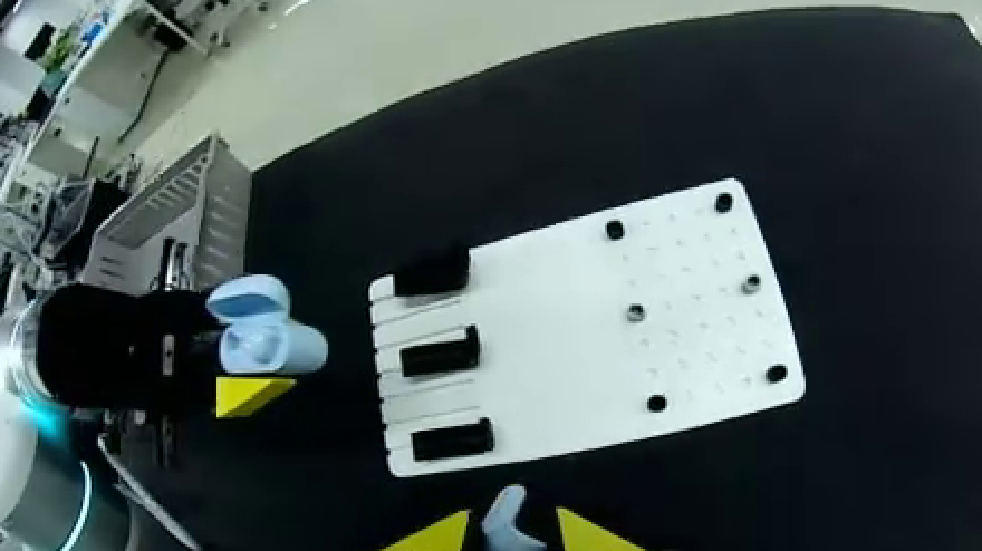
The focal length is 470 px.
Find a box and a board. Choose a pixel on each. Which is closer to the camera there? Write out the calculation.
Box: pixel (179, 217), depth ≈ 49.7 cm
Board: pixel (601, 329), depth ≈ 31.1 cm
Depths: 31.1 < 49.7
Closer to the camera: board
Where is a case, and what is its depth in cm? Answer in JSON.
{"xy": [262, 329], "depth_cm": 18.3}
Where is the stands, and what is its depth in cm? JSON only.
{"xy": [440, 355], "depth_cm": 31.6}
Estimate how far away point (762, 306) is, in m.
0.284
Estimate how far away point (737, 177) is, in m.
0.307
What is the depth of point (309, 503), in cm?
35.5
